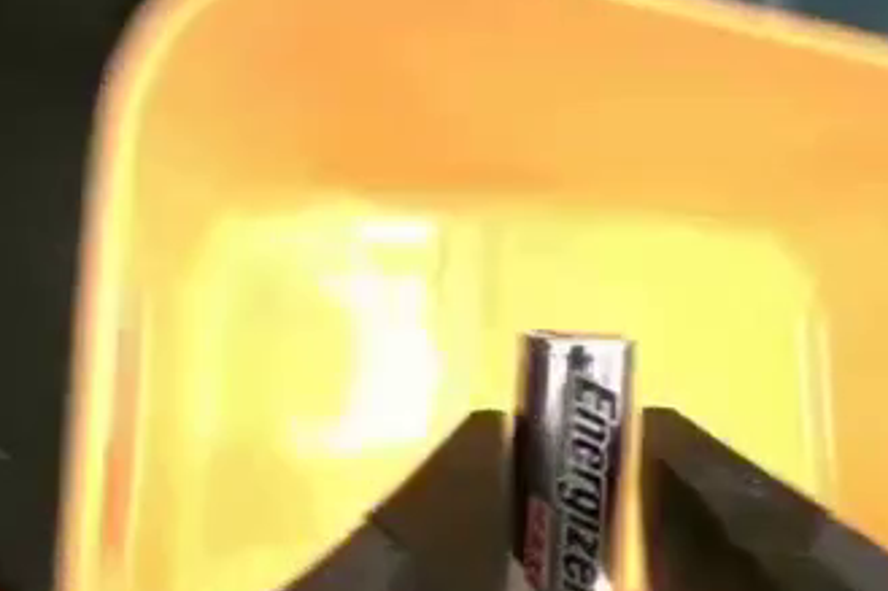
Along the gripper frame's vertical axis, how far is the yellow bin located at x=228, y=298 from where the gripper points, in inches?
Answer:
1.1 down
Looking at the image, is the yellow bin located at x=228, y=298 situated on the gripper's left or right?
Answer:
left
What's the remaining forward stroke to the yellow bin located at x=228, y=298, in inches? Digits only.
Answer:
5.1
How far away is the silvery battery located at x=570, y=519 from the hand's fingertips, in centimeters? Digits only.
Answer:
1.7
